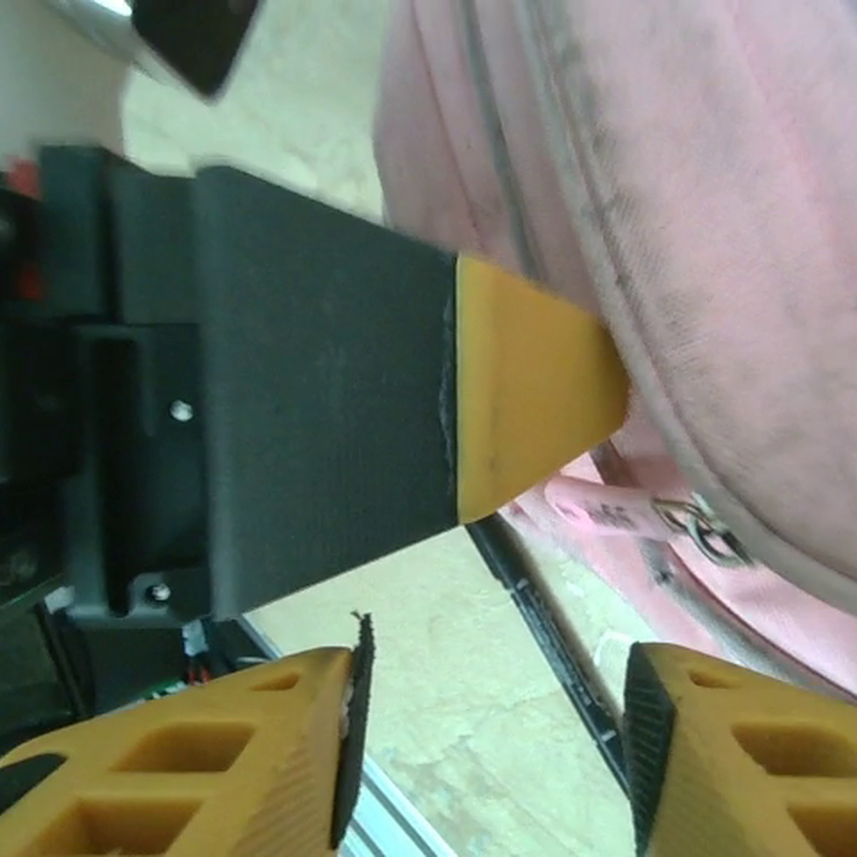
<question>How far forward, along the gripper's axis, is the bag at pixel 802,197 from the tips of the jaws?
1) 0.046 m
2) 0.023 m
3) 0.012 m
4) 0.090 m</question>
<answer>1</answer>
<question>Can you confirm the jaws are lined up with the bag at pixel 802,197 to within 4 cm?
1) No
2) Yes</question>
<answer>1</answer>
